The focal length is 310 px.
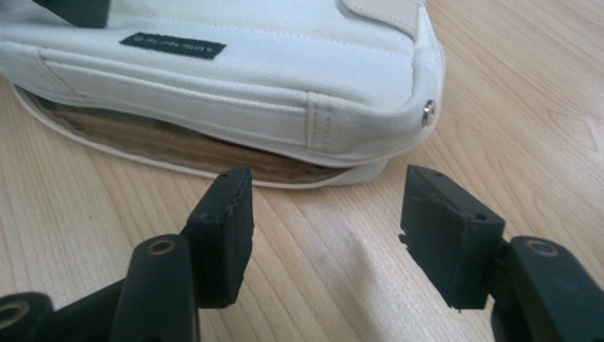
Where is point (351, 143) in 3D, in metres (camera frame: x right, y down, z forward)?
(0.020, -0.011, 0.125)

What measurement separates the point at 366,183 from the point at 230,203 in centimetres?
9.6

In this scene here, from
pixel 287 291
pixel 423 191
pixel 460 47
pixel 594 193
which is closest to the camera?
pixel 423 191

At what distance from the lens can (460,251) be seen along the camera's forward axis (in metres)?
0.072

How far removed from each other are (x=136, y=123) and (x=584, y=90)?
26.2 cm

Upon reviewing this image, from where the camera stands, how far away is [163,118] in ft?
0.476

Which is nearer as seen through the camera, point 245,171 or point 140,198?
point 245,171

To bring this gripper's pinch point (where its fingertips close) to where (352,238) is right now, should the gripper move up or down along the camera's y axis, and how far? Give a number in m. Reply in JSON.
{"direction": "down", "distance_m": 0.025}

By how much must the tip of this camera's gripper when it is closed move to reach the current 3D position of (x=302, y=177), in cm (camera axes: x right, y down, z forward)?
(-0.8, -0.3, 4.0)

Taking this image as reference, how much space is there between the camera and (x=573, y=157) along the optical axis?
6.48 inches

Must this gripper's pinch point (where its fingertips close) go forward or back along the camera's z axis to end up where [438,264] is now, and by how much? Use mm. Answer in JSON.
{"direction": "back", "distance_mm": 31}

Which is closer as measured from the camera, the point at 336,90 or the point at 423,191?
the point at 423,191

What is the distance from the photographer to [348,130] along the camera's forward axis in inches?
4.73

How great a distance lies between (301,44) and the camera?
0.440 ft

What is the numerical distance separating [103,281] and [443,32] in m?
0.240

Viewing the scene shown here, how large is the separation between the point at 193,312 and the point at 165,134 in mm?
136

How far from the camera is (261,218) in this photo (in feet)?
0.489

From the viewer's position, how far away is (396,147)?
0.128 m

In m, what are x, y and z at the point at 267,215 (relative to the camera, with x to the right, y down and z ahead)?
(-0.017, 0.022, 0.150)

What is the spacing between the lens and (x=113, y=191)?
155mm

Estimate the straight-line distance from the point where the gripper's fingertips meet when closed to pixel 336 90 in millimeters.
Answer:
37

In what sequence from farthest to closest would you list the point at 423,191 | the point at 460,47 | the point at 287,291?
the point at 460,47, the point at 287,291, the point at 423,191

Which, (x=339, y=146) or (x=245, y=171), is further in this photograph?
(x=339, y=146)

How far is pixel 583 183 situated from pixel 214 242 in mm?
187

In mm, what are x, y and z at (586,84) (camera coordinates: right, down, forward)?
(172, -52, 186)

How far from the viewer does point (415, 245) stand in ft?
0.305

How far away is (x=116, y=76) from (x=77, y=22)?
3.1 cm
